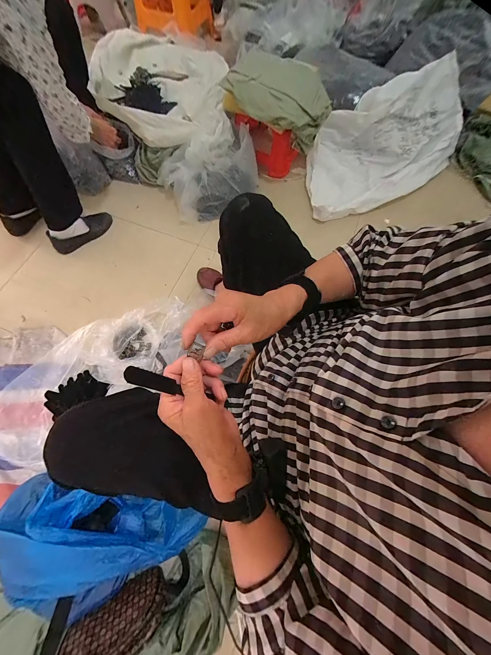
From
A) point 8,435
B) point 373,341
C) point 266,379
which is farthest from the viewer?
point 8,435

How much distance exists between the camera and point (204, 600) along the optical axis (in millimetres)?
575

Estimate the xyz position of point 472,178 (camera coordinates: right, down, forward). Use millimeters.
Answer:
(1063, -697, 1136)

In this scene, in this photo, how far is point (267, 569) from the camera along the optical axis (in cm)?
24.0

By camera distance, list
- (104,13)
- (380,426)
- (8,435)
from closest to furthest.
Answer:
(380,426), (8,435), (104,13)

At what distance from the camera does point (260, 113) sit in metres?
0.937

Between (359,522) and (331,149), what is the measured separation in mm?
1469

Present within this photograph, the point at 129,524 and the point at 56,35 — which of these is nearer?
the point at 129,524

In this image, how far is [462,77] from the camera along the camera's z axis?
1120mm

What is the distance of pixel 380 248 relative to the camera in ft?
1.100

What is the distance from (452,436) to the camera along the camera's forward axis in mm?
162

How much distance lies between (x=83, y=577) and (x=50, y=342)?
69.4cm

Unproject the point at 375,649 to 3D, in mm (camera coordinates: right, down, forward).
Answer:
(80, 200, 150)

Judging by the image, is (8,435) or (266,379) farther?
(8,435)

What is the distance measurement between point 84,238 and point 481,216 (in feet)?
6.043

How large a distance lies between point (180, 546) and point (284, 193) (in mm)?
1348

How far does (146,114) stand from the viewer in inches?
37.43

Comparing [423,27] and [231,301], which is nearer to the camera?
[231,301]

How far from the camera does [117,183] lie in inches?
44.49

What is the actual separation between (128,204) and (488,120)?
171.7 cm

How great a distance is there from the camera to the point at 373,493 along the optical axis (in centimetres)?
18.6

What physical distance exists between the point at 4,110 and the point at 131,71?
2.835ft

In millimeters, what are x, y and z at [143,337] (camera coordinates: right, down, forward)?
(-370, 38, 883)
